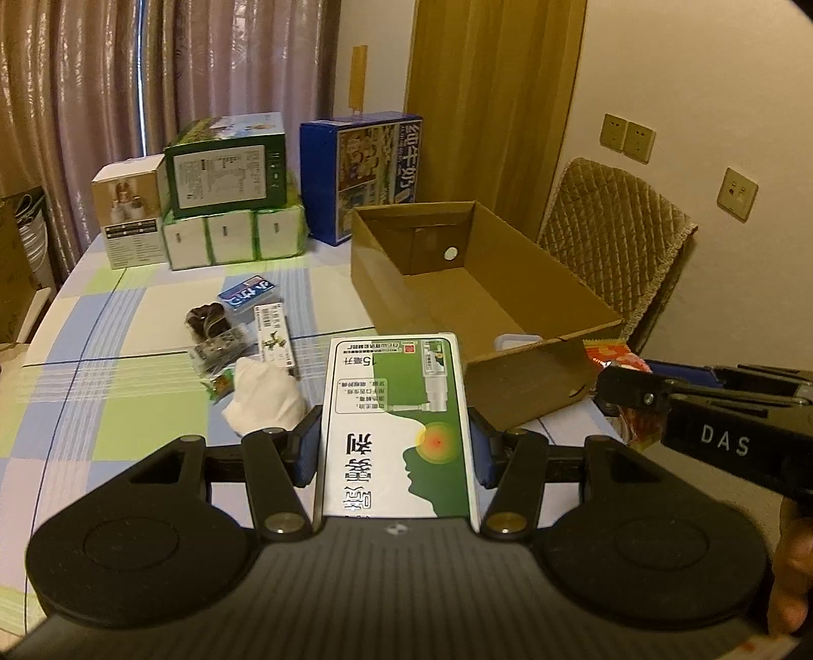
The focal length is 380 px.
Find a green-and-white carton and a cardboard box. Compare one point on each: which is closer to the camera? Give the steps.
Green-and-white carton: pixel (396, 443), depth ≈ 12.9 cm
Cardboard box: pixel (444, 266), depth ≈ 67.0 cm
Compare the depths: 12.9 < 67.0
Closer: green-and-white carton
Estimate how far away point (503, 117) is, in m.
0.868
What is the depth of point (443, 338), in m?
0.162
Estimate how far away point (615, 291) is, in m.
0.818
